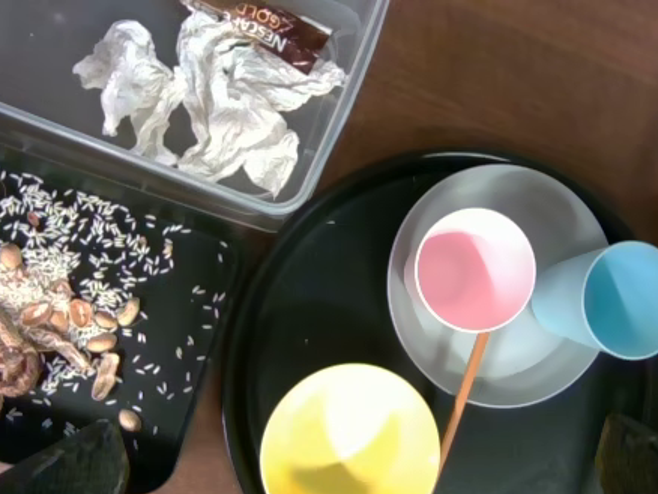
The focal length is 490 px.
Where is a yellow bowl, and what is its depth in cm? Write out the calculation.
Pixel: (347, 452)
Opposite edges: (260, 451), (439, 451)
Size in the image = 439 - 260 = 179 px
Real size ~ 12.2 cm
Depth = focal length * real size / size in the image = 490 * 12.2 / 179 = 33.4 cm
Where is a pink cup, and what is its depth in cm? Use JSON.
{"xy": [473, 268], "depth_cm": 31.6}
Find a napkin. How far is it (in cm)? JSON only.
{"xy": [208, 96], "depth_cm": 34.3}
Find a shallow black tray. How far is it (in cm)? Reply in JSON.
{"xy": [193, 392], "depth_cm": 35.1}
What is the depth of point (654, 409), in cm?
40.3
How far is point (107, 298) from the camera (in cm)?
34.4
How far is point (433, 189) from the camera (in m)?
0.379
